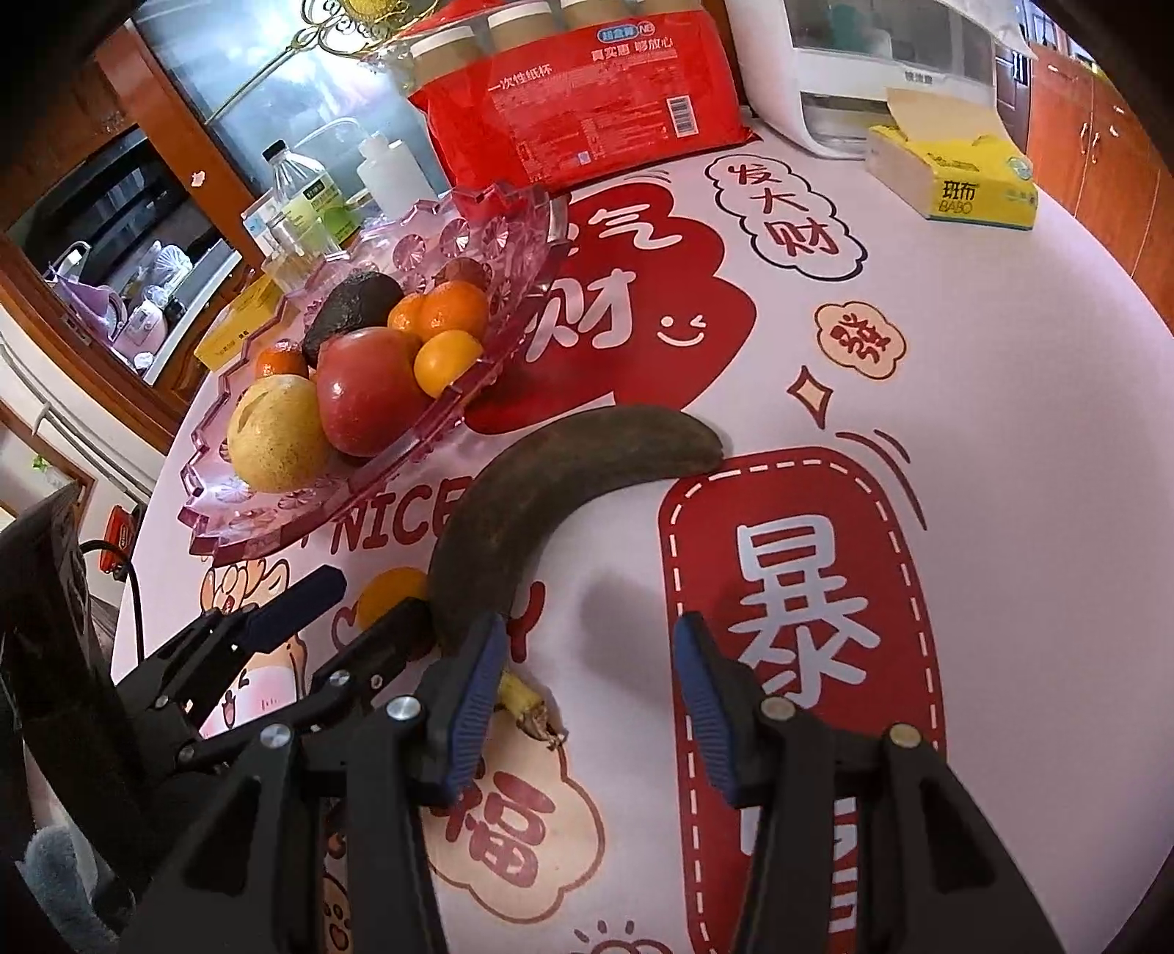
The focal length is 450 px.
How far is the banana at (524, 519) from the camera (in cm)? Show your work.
Actual size ~ 11.5 cm
Opposite edges: (428, 589), (677, 411)
Apparent size = sqrt((677 - 428)**2 + (589 - 411)**2) = 306 px
Distance from the camera = focal length * actual size / apparent size = 450 * 11.5 / 306 = 16.9 cm
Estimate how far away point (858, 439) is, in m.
0.161
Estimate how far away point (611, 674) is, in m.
0.150
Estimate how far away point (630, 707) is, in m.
0.143
